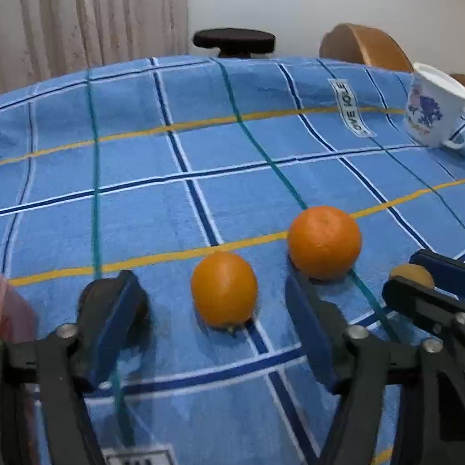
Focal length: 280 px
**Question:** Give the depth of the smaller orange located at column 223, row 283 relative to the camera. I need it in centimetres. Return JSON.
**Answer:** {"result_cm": 13.0}

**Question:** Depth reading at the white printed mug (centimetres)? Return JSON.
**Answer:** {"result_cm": 24.8}

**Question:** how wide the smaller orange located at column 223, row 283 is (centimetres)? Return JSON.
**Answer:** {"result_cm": 3.3}

